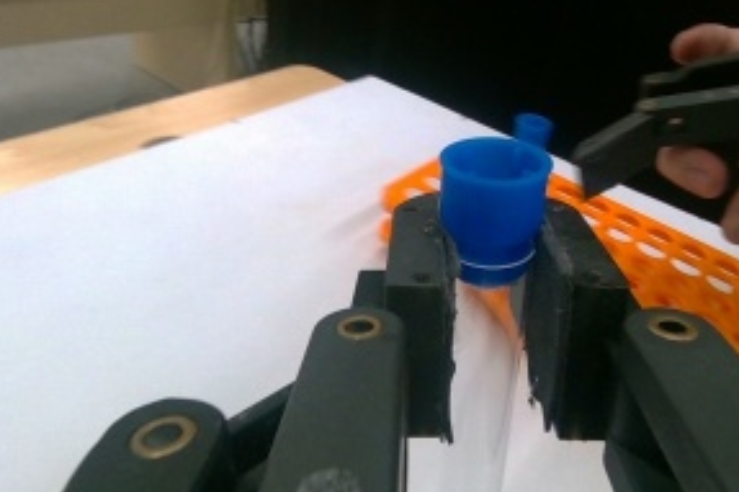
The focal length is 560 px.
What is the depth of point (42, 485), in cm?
21.9
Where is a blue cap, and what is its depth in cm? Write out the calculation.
Pixel: (495, 163)
Edge pixels: (496, 137), (496, 284)
Apparent span = 284 - 137 = 147 px
True span ≈ 2.7 cm
Depth = focal length * true span / apparent span = 560 * 2.7 / 147 = 10.3 cm
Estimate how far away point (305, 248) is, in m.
0.367
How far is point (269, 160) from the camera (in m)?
0.446
